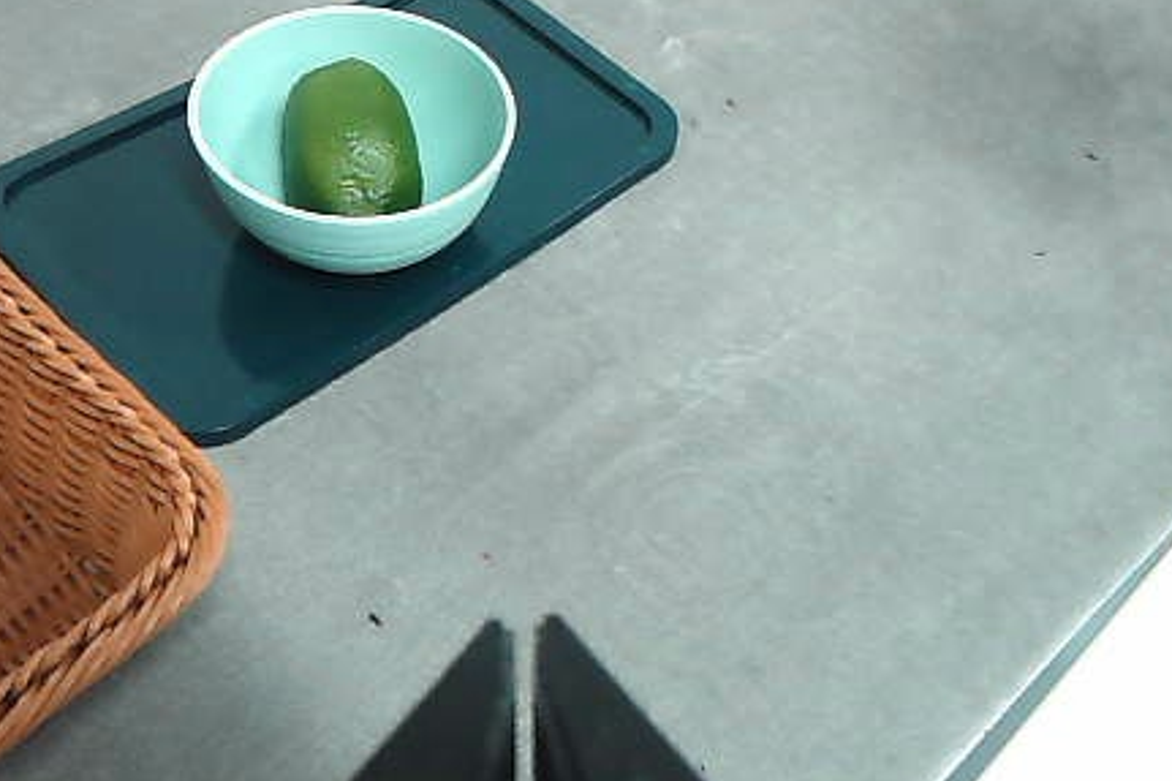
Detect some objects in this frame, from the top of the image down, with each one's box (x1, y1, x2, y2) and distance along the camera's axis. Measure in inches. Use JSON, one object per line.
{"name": "light green bowl", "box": [188, 5, 517, 275], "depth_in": 19.2}
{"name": "green avocado", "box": [283, 57, 424, 215], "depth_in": 18.1}

